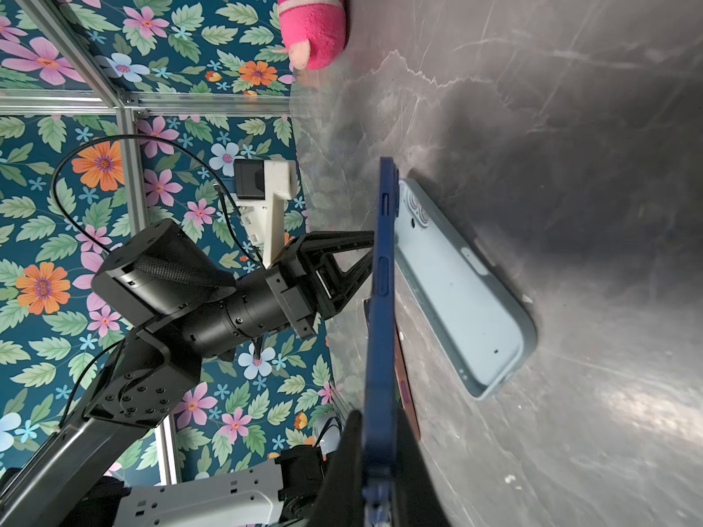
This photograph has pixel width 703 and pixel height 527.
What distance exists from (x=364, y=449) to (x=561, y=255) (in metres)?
0.112

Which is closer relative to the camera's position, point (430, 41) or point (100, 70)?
point (430, 41)

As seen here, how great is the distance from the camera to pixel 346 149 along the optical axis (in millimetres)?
388

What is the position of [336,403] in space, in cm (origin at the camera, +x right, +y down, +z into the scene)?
(-3.4, 34.2, 78.6)

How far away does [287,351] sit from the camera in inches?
32.59

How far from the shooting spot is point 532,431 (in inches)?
6.12

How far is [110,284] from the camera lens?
241mm

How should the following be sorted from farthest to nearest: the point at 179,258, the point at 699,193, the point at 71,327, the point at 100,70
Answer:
the point at 71,327
the point at 100,70
the point at 179,258
the point at 699,193

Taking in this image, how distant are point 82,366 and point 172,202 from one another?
392 mm

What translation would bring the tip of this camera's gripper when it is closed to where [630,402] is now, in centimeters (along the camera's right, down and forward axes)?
(10.0, 0.3, 1.0)

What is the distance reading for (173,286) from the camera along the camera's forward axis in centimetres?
24.8

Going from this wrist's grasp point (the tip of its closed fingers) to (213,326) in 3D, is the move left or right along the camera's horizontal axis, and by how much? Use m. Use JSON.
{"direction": "left", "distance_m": 0.129}

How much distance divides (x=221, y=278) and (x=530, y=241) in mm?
246

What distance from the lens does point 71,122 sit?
0.730 metres

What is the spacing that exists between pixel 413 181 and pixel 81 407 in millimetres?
333

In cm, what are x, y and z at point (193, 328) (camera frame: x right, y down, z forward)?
(-14.1, 5.4, 27.9)

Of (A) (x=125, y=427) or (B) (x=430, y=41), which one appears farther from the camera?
(A) (x=125, y=427)

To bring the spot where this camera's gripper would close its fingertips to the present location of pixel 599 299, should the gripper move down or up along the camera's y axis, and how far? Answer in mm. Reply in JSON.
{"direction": "up", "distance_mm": 34}

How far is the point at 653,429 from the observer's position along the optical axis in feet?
0.327

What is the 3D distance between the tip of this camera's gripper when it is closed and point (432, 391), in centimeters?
18.5

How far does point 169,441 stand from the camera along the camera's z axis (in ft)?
2.356

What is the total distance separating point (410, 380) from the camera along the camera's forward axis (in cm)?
30.2

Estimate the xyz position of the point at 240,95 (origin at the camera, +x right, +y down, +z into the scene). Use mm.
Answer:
(-288, -418, 793)

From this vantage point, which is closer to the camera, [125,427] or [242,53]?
[125,427]

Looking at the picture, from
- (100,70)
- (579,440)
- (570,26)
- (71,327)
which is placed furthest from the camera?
(71,327)

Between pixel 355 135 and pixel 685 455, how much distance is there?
1.132 ft

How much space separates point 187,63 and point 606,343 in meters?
0.839
